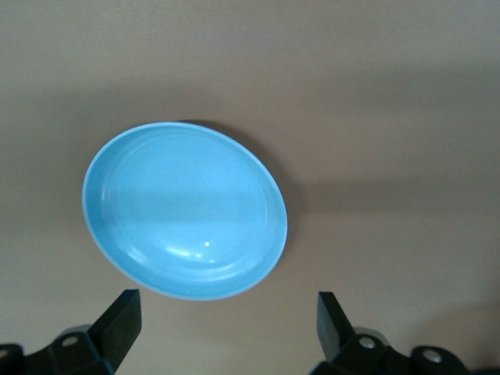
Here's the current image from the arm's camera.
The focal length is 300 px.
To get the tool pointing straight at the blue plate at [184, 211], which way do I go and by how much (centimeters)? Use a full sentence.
The in-plane displacement between the gripper axis and the blue plate at [184, 211] amounts to 5.6 centimeters to the left and 2.0 centimeters up.
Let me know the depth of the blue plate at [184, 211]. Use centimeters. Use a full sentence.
By my estimate, the blue plate at [184, 211] is 30.7 centimeters from the camera.
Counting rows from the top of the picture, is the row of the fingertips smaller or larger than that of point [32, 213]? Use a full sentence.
The row number is larger for the fingertips.
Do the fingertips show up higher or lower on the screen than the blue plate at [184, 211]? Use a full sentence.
In the image, the fingertips appear lower than the blue plate at [184, 211].
